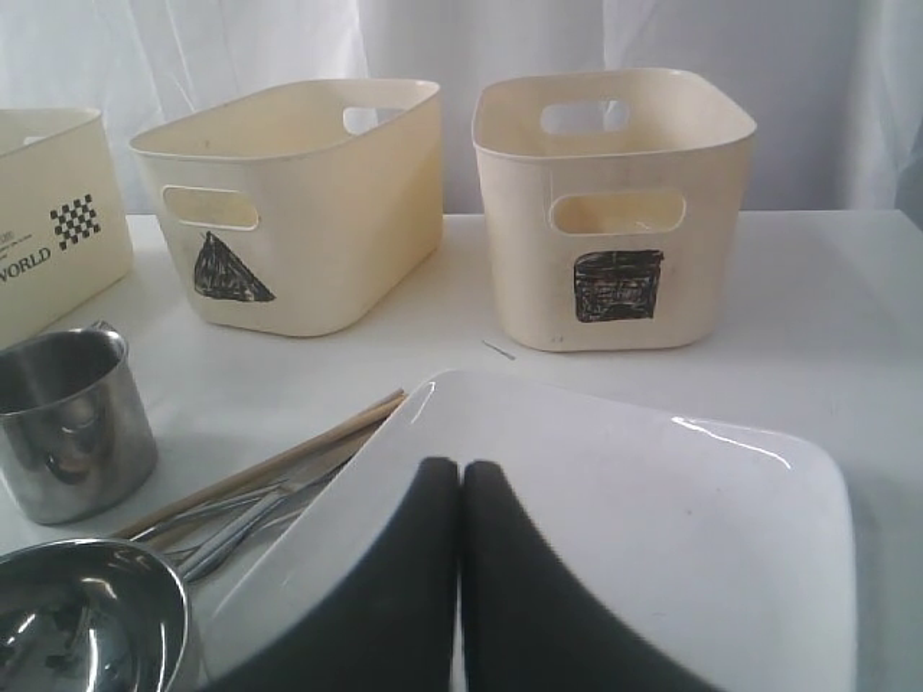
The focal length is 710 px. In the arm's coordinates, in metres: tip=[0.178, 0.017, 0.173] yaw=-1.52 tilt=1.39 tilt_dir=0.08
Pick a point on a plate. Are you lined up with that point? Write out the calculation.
Plate: pixel (649, 505)
Spot straight below the gripper: below the image
Gap right in the image: about 0.072 m
Gap up in the image: about 0.161 m
Image right, in the arm's axes = (cos(yaw), sin(yaw)) = (cos(-1.52), sin(-1.52)) = (0.051, -0.999)
Image up, in the arm's axes = (-sin(yaw), cos(yaw)) = (0.999, 0.051)
Move = gap right * image right + gap up * image up = 0.072 * (0.051, -0.999) + 0.161 * (0.999, 0.051) = (0.165, -0.064) m
Goal = tip + move = (0.178, 0.017) + (0.165, -0.064) = (0.343, -0.047) m
Length of the move = sqrt(0.165^2 + (-0.064)^2) = 0.177 m
Lined up (within 0.02 m)? 0.177 >= 0.02, so no
